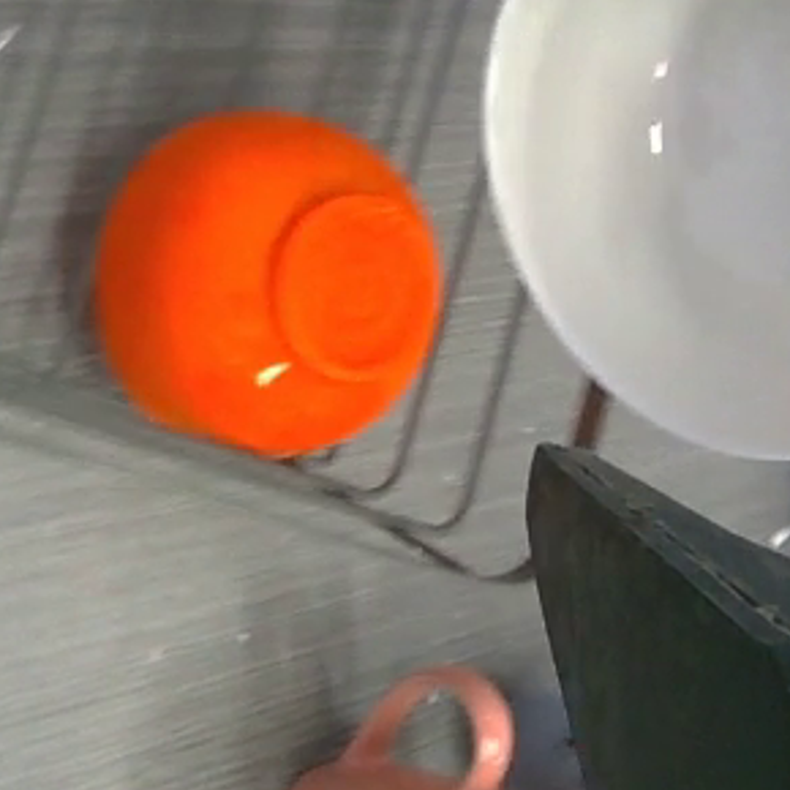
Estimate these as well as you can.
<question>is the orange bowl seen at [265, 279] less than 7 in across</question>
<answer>Yes.</answer>
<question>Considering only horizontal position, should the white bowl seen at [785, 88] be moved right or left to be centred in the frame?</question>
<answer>Left.</answer>
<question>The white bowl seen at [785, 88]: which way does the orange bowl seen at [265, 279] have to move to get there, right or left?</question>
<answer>Right.</answer>
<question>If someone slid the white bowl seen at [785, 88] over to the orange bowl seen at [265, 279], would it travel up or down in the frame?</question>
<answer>Down.</answer>
